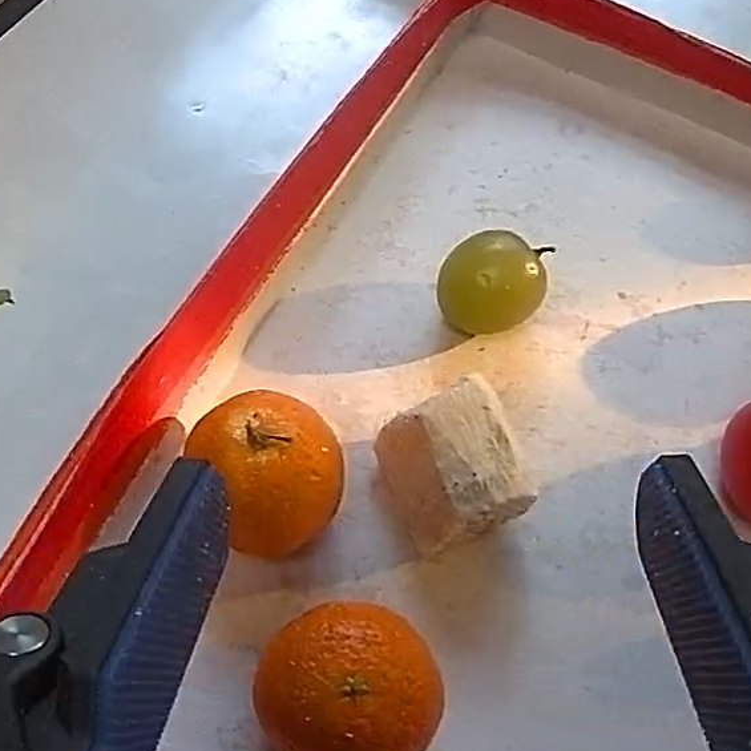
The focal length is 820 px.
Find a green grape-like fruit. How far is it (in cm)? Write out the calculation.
Pixel: (489, 283)
Edges: (437, 275), (545, 290)
Size in the image = sqrt((545 - 437)^2 + (290 - 275)^2) = 109 px
Physical size: about 2.8 cm
Depth = focal length * physical size / size in the image = 820 * 2.8 / 109 = 21.1 cm
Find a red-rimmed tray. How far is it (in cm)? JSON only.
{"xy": [535, 97], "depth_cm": 27.5}
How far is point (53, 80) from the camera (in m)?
0.233
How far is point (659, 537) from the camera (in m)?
0.107
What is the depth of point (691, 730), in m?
0.159
